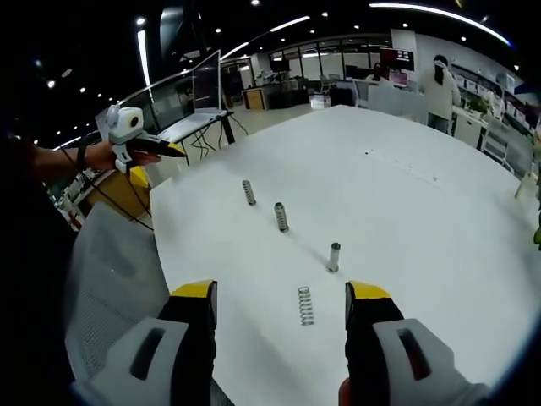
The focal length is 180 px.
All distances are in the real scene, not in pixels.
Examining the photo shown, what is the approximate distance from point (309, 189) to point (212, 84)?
1.697 feet

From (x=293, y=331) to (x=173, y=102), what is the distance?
671.3 cm

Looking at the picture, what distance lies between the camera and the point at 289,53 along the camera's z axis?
14.063ft

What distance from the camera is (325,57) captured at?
4.055 metres

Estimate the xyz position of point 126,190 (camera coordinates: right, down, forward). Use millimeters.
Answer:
(-1801, -194, 1566)

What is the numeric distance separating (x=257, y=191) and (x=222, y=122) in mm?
522

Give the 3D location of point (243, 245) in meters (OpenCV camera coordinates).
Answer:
(-0.057, 0.066, 0.297)

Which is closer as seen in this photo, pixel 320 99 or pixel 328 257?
pixel 328 257

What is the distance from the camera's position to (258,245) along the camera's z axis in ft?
0.960

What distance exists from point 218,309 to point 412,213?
0.375m

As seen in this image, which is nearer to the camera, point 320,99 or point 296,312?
point 296,312

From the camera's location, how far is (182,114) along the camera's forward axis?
15.890 feet

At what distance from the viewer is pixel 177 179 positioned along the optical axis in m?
0.554

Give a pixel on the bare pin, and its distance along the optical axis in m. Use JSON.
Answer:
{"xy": [334, 256], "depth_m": 0.208}

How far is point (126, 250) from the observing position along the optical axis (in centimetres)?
26.4

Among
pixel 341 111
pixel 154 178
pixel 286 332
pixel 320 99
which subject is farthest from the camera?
pixel 320 99

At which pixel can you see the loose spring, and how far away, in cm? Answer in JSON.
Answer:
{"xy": [304, 305], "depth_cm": 20.5}

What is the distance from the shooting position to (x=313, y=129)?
2.188 feet

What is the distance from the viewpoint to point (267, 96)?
14.362 ft
